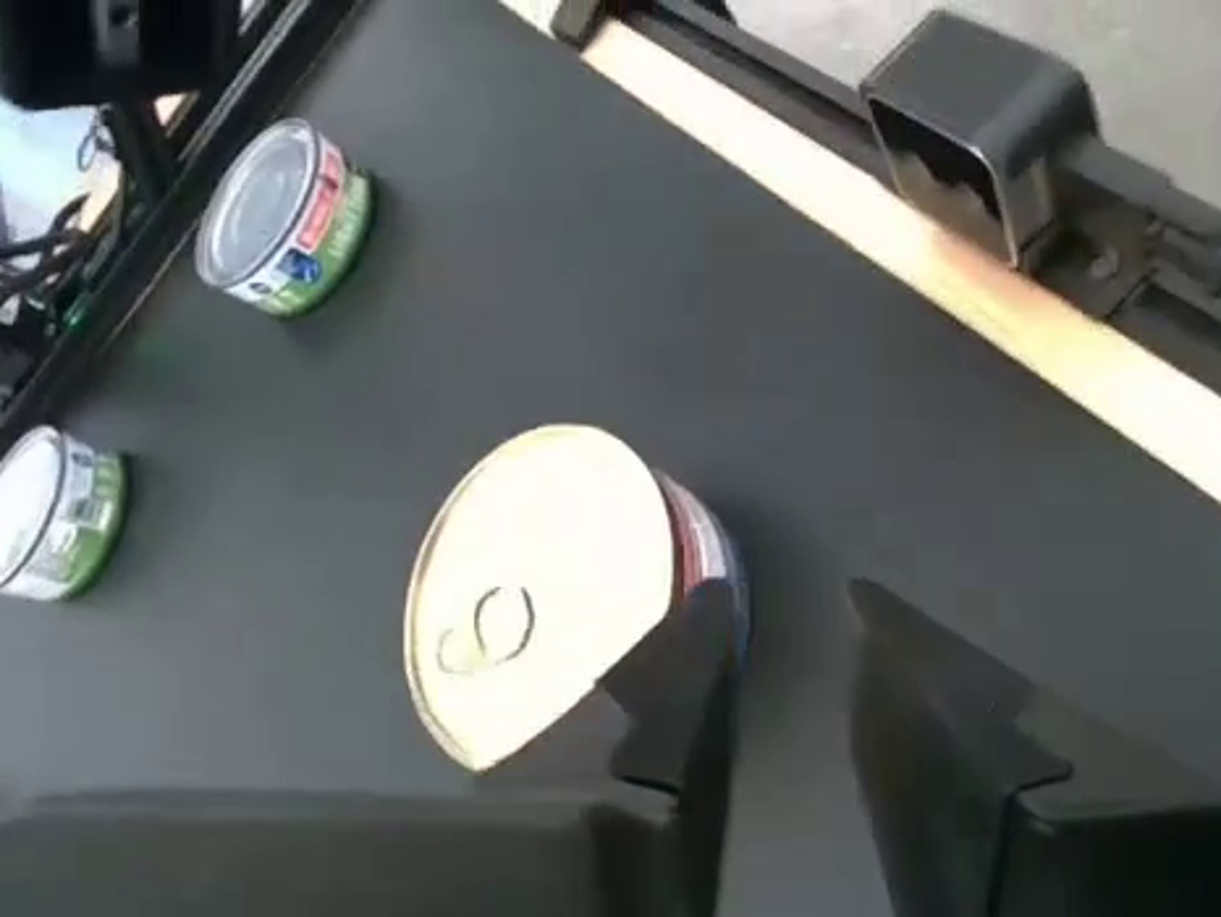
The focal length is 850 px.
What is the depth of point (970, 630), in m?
0.190
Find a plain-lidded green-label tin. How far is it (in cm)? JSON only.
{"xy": [289, 218], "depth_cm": 35.9}
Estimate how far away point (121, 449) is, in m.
0.448
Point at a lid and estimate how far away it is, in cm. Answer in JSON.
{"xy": [543, 567], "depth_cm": 20.4}
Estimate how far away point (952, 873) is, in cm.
7.1
